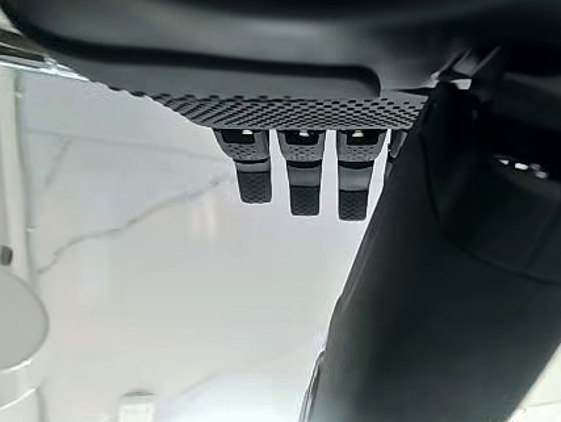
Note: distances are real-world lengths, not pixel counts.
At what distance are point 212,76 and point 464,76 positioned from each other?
3.9 centimetres

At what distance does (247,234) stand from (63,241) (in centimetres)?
29.5

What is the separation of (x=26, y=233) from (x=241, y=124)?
2.211 ft

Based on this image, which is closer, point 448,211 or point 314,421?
point 448,211

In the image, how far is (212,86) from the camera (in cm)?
6.9

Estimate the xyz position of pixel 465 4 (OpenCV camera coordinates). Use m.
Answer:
(0.022, -0.025, 0.045)

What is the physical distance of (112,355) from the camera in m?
0.871

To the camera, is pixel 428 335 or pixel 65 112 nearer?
pixel 428 335

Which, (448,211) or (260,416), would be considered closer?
(448,211)

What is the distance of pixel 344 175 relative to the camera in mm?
187

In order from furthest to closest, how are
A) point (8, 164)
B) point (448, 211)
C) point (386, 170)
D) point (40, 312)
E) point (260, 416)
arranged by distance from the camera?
point (260, 416)
point (8, 164)
point (40, 312)
point (386, 170)
point (448, 211)

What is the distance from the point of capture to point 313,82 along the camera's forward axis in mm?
63

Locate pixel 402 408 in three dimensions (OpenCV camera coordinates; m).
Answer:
(0.022, 0.036, 0.071)

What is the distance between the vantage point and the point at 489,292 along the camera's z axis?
2.20 inches

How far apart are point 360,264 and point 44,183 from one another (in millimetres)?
670

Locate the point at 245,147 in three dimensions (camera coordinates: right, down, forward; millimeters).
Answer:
(-13, -23, 150)

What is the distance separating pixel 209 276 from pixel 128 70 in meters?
0.773

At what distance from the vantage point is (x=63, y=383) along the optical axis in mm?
879

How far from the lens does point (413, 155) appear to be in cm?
6.1

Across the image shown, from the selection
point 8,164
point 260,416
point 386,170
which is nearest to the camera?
point 386,170

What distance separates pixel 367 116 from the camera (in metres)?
0.092

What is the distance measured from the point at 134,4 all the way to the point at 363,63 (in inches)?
1.21

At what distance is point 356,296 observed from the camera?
74mm
